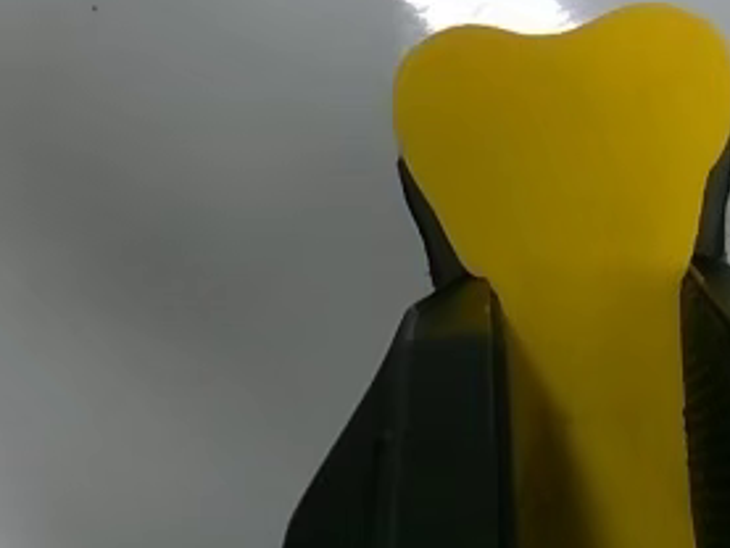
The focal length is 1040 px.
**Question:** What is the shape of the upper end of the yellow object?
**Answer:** The upper end flares into two rounded lobes with a shallow dip between them.

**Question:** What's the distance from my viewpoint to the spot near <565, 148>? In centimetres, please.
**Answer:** 10.1

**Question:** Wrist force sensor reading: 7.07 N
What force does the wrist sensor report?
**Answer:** The wrist sensor reports a force of 7.07 N.

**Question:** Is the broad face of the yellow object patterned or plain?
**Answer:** The face of the yellow object is plain, with no printed pattern visible on it.

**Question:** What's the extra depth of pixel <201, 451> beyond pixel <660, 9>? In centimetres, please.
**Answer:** 2.5

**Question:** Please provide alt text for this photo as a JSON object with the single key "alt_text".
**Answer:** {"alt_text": "A yellow object with a lobed upper end between dark gripper parts, seen against a grey surface with a bright reflection at the top."}

